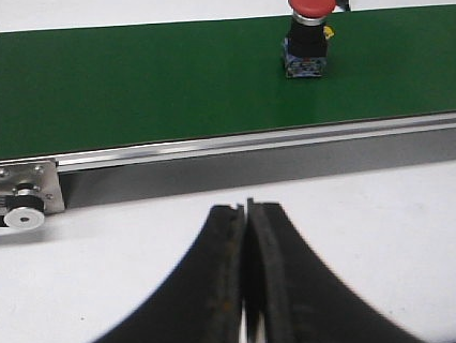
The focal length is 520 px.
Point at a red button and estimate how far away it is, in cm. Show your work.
Position in the image: (312, 1)
Edges: (289, 2), (335, 2)
Size in pixels = 335 - 289 = 46 px
Real size ≈ 3.7 cm
Distance = focal length · real size / size in pixels = 520 · 3.7 / 46 = 41.8 cm
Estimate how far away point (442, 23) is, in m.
0.534
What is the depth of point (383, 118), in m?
0.437
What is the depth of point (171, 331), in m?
0.068
